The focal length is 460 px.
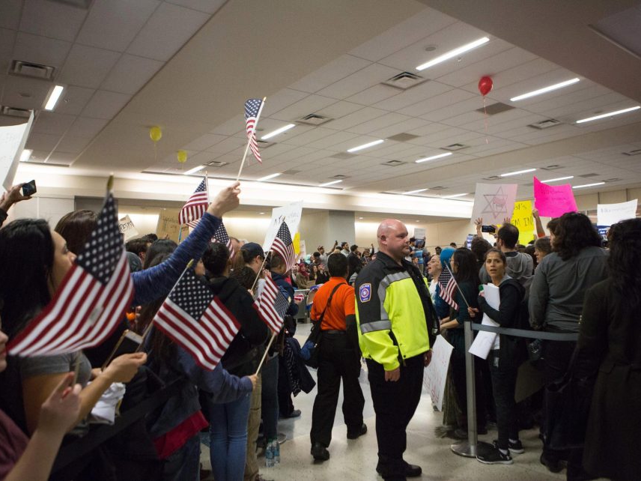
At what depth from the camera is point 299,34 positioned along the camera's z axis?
16.4ft

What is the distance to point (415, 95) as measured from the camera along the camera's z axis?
7.25 m

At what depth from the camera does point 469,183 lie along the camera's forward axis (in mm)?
15404

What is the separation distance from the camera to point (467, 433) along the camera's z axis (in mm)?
3929

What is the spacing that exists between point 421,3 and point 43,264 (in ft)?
13.8

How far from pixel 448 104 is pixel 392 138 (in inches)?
84.7

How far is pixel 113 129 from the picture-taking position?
8.33 metres

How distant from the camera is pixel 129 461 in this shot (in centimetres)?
165

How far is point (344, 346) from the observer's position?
3.80m

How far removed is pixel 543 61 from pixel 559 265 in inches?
167

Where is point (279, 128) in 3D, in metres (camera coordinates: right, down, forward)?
(-0.78, -2.15, 8.77)

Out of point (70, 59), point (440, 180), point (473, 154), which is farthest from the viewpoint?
point (440, 180)

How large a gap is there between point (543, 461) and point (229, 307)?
2.58 m

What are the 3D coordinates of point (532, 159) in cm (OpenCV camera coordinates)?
(540, -207, 1164)

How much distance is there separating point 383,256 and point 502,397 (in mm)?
1502

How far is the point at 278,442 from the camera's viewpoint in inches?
150

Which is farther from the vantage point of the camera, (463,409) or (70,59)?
(70,59)

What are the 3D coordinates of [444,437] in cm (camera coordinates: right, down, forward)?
(107, 170, 394)

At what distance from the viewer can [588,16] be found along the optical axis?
4.68 metres

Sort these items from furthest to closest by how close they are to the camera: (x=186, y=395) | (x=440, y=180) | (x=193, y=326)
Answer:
(x=440, y=180), (x=186, y=395), (x=193, y=326)

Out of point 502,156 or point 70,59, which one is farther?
point 502,156

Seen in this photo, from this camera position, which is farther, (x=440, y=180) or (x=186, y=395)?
(x=440, y=180)

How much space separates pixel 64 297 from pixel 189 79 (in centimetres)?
568
